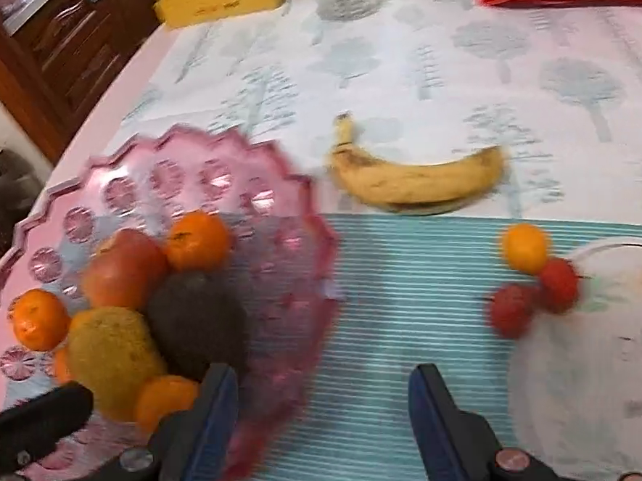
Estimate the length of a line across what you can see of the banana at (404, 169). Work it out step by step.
Real size ≈ 12.5 cm
Opposite edges: (328, 153), (493, 189)
Size in pixels = sqrt((493 - 328)^2 + (189 - 153)^2) = 169 px
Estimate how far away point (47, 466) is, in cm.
21.1
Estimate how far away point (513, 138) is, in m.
0.339
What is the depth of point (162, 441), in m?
0.084
